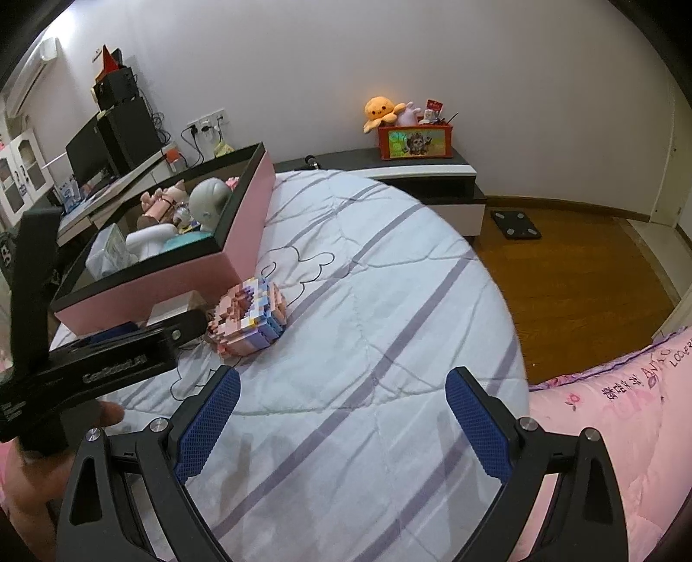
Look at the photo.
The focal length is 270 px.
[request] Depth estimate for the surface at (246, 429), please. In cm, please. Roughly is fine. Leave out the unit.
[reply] 13
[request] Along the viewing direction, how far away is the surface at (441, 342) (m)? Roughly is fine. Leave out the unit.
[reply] 0.14
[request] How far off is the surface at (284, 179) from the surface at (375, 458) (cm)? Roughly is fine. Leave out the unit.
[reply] 34
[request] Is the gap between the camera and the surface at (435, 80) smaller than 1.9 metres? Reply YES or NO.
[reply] YES
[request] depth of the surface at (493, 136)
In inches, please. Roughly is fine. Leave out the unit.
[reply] 42
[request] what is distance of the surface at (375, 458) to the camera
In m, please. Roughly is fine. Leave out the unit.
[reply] 0.11
